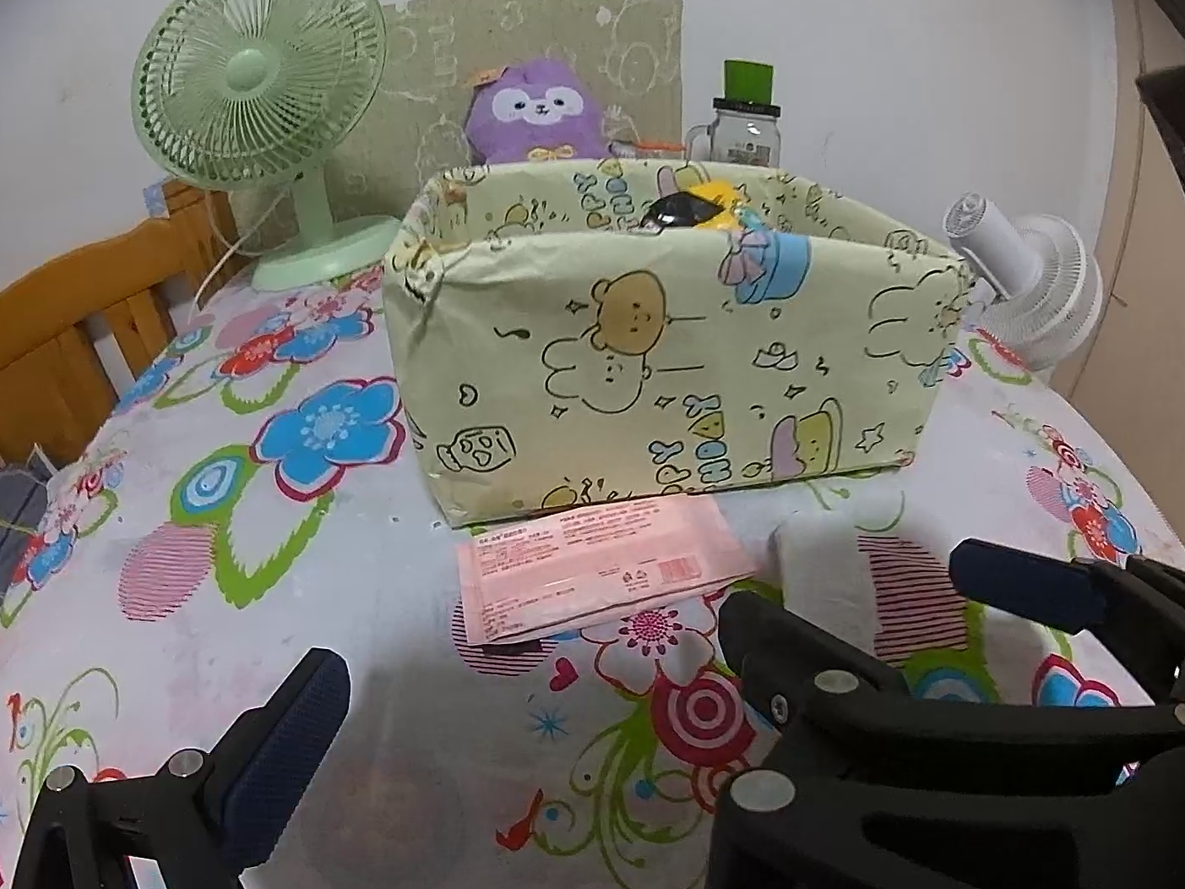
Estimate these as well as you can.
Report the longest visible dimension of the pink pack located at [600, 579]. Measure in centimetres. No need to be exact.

9 cm

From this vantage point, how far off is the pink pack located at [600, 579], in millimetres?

154 mm

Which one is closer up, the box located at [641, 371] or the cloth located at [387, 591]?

the box

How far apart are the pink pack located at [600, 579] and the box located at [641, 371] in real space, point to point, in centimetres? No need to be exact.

6 cm

